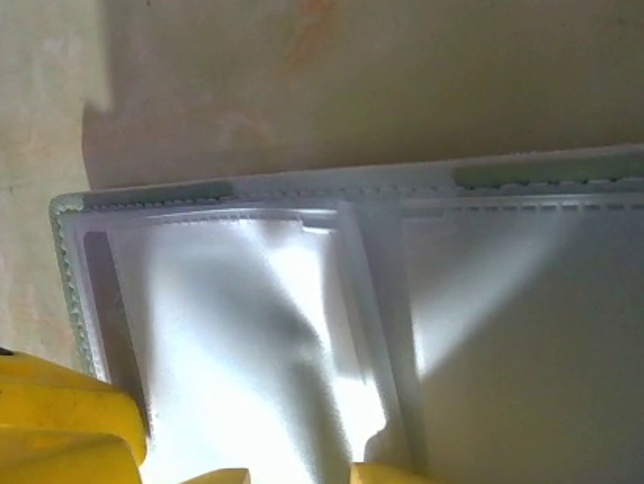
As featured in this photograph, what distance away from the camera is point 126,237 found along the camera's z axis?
11.5 centimetres

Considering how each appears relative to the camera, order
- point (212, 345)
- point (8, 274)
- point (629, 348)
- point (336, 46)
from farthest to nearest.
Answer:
point (8, 274)
point (212, 345)
point (336, 46)
point (629, 348)

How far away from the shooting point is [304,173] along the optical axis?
0.301 feet

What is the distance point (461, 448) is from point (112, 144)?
92mm

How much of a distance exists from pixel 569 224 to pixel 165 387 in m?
0.082

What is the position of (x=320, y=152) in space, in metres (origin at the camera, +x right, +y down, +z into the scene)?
(0.000, -0.013, 0.091)

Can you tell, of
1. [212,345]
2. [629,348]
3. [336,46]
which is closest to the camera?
[629,348]

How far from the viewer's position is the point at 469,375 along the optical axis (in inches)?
3.06

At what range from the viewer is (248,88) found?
98mm

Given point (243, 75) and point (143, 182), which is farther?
point (143, 182)

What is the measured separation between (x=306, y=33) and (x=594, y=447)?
65 mm

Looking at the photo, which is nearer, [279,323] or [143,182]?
[279,323]

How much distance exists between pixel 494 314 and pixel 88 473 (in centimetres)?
5.9

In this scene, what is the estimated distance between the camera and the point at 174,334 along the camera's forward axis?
112 millimetres

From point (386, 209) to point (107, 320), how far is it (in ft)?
0.233

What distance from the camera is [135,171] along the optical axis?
12.4 cm

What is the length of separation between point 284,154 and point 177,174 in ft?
0.095

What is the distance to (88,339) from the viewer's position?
132 mm

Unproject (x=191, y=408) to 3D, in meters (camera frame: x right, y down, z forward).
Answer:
(-0.025, 0.032, 0.114)

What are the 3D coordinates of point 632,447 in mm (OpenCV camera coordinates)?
(34, 22, 67)

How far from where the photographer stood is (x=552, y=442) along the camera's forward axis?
73 millimetres

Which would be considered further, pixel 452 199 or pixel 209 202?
pixel 209 202

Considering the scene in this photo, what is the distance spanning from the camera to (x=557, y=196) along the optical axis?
6.7 cm
